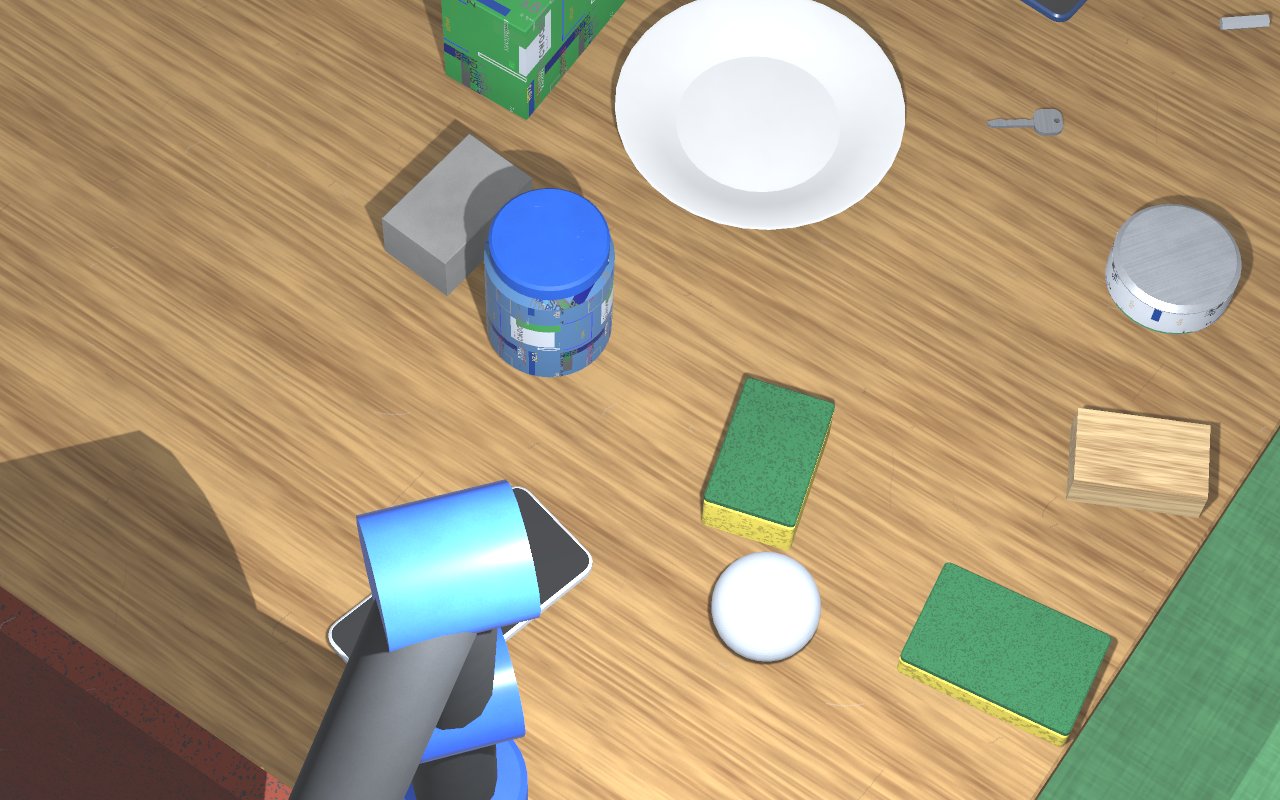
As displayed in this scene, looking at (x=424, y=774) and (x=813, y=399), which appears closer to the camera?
(x=424, y=774)

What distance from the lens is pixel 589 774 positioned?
5.168 feet

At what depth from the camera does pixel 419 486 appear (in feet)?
5.460

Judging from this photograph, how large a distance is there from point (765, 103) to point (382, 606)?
73.8cm

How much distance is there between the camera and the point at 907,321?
5.689 feet

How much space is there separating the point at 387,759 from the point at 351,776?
18 millimetres

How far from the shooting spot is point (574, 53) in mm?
1816

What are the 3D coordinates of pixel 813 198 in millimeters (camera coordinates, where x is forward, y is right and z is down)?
(1764, 117, -136)

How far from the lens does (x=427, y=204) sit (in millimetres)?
1716

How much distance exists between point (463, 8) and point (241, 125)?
0.181m

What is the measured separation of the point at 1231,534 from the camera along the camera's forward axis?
2.563m

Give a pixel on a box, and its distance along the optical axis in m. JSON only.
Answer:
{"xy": [452, 213], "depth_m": 1.713}

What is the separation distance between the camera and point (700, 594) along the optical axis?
5.362 ft

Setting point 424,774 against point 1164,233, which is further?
point 1164,233

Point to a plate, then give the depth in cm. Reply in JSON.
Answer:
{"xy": [760, 111], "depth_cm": 180.6}

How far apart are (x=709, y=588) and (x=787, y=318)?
0.204 metres

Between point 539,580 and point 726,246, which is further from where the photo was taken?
point 726,246

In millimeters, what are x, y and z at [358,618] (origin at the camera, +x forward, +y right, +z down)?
(1610, -173, 134)

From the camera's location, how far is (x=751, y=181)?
177.8 cm
